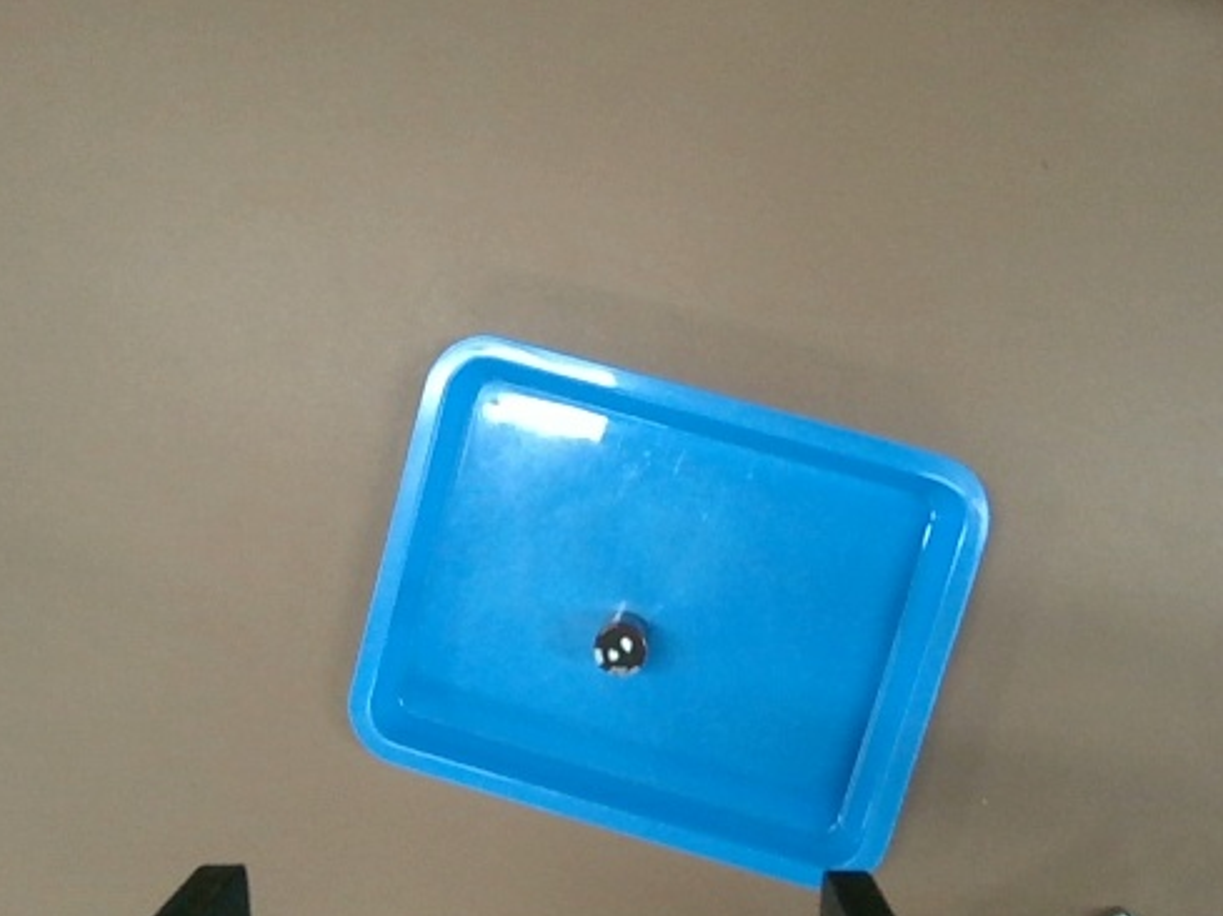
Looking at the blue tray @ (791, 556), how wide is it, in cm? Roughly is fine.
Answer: 33 cm
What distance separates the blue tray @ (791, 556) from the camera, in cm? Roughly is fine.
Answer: 59 cm
